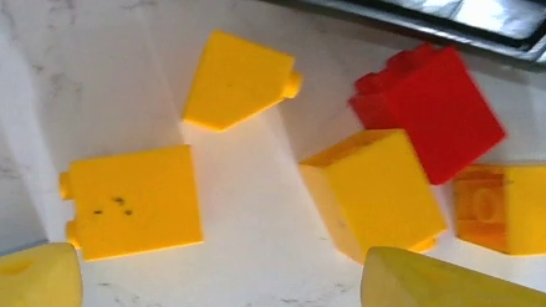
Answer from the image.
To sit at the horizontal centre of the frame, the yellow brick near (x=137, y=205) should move right.
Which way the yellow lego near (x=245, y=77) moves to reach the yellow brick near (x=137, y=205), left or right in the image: left.
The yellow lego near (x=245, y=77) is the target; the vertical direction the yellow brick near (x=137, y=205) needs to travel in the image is up.
